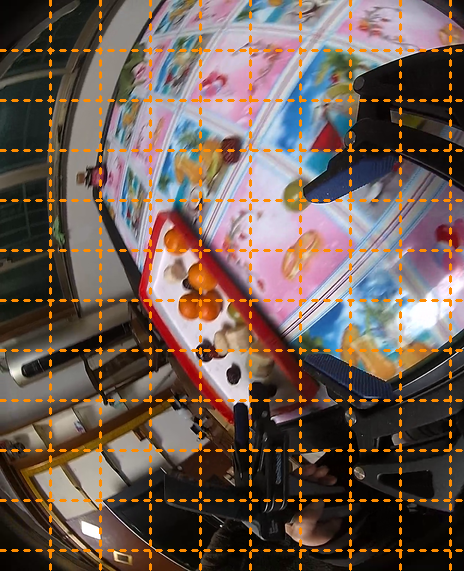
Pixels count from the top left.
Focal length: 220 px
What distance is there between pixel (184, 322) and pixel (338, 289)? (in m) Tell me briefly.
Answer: Close to 0.265 m.
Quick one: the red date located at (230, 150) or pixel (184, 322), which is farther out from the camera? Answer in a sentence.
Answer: Pixel (184, 322), it's more distant.
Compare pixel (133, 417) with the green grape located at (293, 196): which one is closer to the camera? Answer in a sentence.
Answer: I'd say the green grape located at (293, 196).
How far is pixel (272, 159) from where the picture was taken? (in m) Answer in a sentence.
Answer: The depth is 0.179 m.
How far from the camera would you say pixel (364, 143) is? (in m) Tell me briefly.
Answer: Looks like 0.060 m.
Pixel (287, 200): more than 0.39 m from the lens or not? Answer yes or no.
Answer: No
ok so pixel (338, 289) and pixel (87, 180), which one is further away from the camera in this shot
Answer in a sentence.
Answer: Pixel (87, 180) is farther.
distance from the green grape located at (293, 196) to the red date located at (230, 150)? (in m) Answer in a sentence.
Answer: My estimate is 0.086 m.
